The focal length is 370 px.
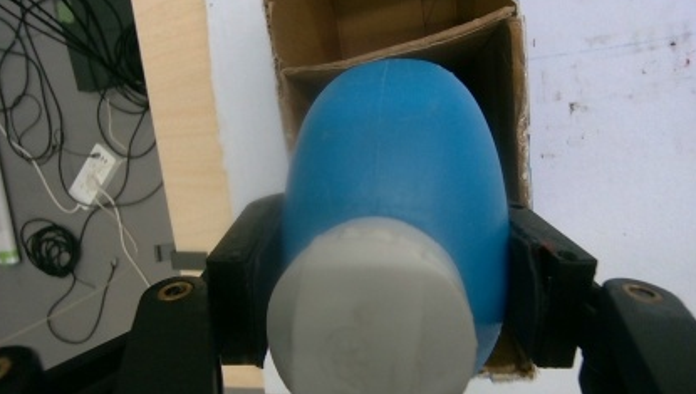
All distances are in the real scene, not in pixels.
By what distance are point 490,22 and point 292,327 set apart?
0.134 m

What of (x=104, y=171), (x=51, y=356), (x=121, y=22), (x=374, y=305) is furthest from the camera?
(x=51, y=356)

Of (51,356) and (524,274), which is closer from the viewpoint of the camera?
(524,274)

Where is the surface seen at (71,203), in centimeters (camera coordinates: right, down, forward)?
(-95.3, 2.3, 124.4)

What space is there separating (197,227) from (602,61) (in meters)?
0.400

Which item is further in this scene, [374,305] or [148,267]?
[148,267]

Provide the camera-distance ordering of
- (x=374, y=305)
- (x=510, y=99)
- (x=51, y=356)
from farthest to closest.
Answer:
(x=51, y=356) > (x=510, y=99) > (x=374, y=305)

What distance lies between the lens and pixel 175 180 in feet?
1.284

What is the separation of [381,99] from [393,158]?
0.016m

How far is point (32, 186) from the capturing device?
1.273 metres

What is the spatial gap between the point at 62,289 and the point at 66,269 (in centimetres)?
8.6

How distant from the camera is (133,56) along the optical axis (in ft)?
3.470

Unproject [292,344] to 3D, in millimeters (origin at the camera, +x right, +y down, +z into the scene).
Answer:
(-9, 24, 60)

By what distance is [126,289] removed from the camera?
4.110 feet

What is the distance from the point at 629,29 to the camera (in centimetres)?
26.6

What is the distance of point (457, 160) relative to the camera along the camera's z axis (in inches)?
3.12

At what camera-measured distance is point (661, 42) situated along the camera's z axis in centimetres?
26.3

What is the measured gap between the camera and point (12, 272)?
4.443ft

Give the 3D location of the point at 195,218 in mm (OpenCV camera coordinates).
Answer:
(-165, 24, 393)

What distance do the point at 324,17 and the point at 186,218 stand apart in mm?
260

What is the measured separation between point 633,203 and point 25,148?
166.9 centimetres

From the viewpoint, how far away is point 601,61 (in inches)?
10.72

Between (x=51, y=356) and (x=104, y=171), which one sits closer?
(x=104, y=171)
